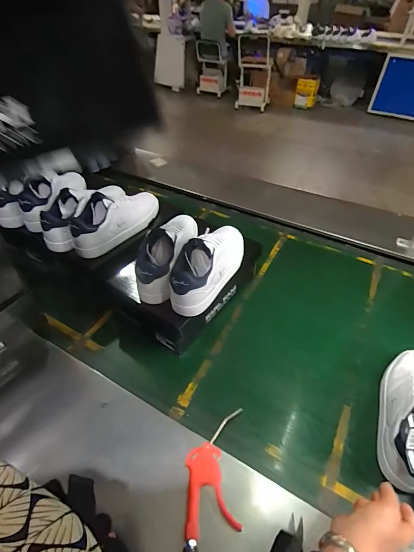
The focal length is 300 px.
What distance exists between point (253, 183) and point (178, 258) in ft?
2.264

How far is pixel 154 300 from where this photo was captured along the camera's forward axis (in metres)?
0.645

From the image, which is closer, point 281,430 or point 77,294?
point 281,430

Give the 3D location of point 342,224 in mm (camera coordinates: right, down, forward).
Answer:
(495, -188, 1107)

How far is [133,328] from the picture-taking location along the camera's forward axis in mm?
742

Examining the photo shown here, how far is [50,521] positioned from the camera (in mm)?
245

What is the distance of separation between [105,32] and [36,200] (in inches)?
25.56

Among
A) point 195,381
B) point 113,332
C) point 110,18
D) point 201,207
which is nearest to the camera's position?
point 110,18

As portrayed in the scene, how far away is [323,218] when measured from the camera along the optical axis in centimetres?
113.6

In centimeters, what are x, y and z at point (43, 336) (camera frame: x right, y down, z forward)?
(-38.2, 14.2, 70.8)

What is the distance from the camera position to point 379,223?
1.048 meters

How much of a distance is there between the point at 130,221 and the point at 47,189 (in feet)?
0.850

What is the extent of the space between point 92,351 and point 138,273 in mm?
253

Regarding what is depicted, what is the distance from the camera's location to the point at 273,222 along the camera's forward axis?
43.02 inches

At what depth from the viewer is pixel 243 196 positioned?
121.5 centimetres

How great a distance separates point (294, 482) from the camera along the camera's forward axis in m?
0.523

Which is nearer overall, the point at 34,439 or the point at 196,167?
the point at 34,439

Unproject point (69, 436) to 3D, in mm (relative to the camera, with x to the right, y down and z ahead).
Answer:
(-252, 296, 556)

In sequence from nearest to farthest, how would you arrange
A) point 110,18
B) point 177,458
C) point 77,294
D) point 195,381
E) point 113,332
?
point 110,18 → point 177,458 → point 195,381 → point 113,332 → point 77,294

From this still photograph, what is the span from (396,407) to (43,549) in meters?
0.585

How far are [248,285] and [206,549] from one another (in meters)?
0.569

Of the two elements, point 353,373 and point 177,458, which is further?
point 353,373

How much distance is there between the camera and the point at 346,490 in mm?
532
